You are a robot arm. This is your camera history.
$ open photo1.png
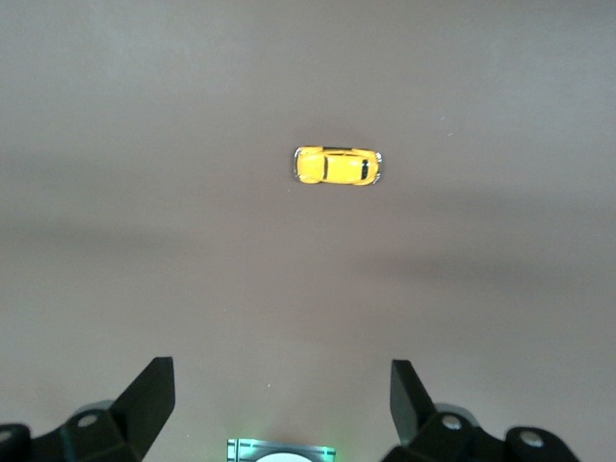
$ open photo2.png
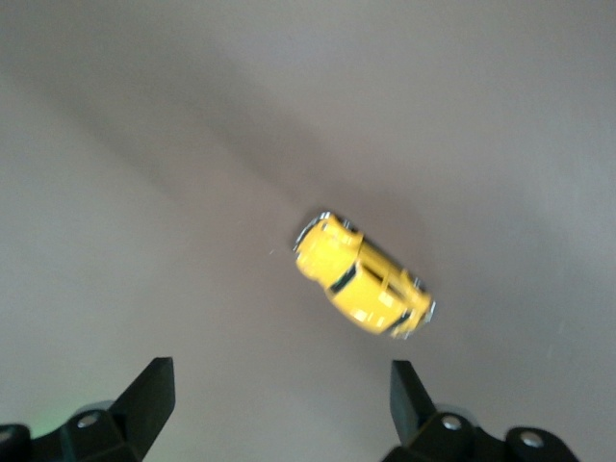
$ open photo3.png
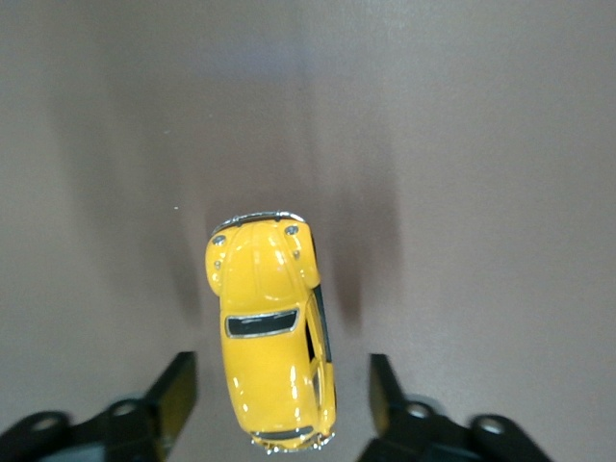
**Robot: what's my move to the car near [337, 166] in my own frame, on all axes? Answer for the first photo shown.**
4.7 cm to the right / 10.6 cm up / 31.4 cm forward

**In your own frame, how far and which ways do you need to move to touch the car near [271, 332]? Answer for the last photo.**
0.4 cm to the left / 2.4 cm up / 1.9 cm back

